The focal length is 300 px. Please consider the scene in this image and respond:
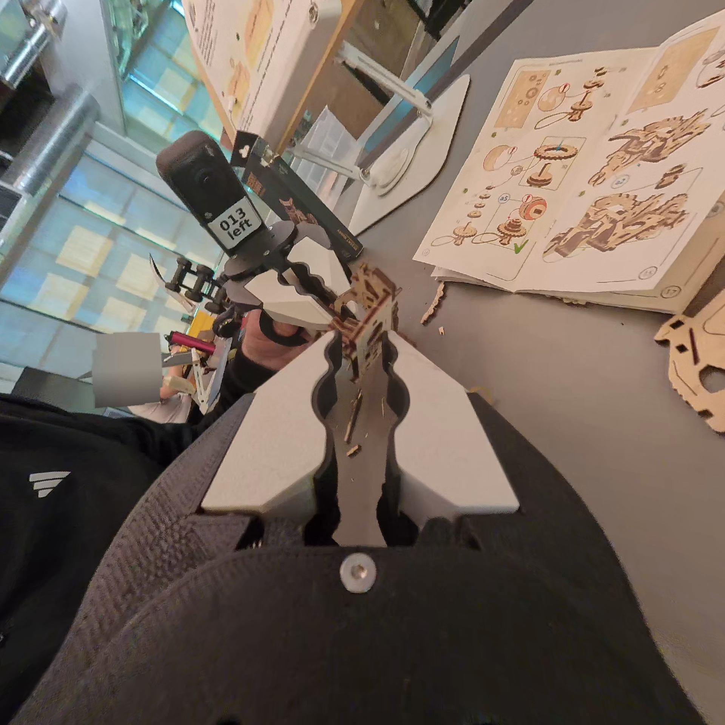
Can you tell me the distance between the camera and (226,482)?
0.221 ft

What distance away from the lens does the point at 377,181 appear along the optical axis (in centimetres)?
48.6

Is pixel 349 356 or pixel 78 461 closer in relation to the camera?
pixel 349 356

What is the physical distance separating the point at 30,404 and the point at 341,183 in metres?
0.645

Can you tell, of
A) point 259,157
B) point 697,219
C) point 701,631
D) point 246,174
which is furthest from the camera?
point 246,174

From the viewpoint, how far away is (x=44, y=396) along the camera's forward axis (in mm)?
2865

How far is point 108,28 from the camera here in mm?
2905

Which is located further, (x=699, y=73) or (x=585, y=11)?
(x=585, y=11)

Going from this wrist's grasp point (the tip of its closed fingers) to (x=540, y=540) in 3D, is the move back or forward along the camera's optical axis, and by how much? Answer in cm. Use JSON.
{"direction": "back", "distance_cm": 9.5}

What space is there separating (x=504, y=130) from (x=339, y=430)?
0.969 ft

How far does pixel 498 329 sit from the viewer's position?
0.206 m

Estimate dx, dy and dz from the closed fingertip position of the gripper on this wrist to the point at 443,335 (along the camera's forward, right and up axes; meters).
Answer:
(0.095, 0.065, 0.007)

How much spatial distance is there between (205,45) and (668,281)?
0.611 m

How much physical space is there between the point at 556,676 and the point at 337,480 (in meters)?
0.258

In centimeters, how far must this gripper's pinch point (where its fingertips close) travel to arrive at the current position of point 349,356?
2.3

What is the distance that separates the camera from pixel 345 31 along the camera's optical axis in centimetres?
28.6

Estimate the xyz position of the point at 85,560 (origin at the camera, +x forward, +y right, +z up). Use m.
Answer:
(0.226, -0.206, -0.147)

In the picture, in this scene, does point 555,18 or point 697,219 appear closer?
point 697,219

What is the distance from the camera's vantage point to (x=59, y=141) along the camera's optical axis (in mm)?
3461

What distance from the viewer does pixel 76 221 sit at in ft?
13.428

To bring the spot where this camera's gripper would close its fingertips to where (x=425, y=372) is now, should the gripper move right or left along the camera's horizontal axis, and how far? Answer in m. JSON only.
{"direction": "right", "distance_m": 0.021}

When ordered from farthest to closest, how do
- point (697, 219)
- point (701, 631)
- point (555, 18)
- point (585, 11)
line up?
1. point (555, 18)
2. point (585, 11)
3. point (697, 219)
4. point (701, 631)

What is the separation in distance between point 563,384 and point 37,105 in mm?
5923

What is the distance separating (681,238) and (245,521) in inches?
7.21

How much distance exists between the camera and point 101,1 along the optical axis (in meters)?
2.677

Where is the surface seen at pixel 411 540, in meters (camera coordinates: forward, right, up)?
(0.200, 0.032, -0.117)

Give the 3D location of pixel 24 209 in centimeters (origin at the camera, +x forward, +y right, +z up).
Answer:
(326.0, -362.4, 164.5)
